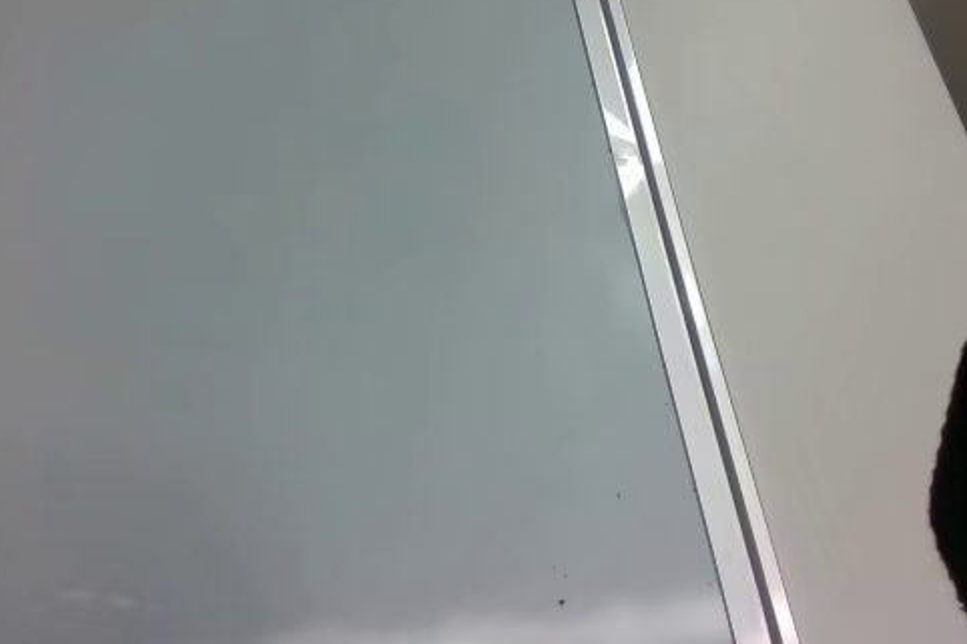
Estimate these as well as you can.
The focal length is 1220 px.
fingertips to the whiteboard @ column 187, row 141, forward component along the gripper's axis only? 31.3 cm.
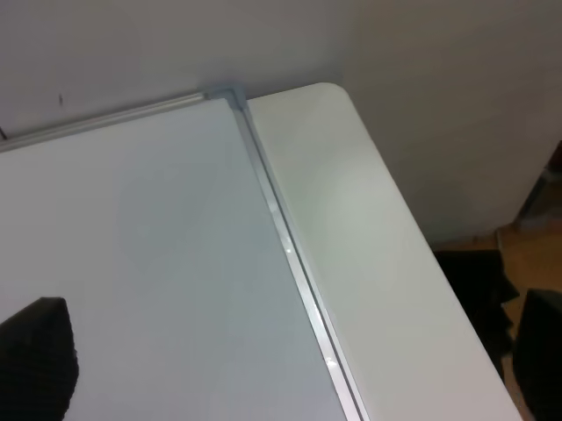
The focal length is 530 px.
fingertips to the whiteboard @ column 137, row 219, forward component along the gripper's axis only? 39.6 cm.
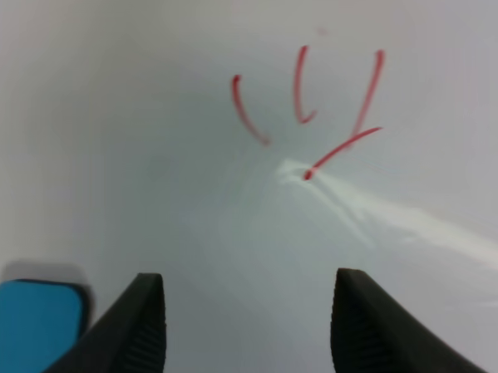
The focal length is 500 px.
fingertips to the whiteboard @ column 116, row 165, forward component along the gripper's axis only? 16.3 cm.
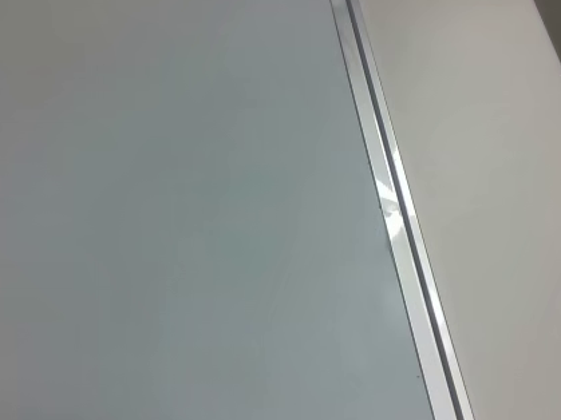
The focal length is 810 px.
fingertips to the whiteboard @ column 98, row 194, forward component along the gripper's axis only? 31.7 cm.
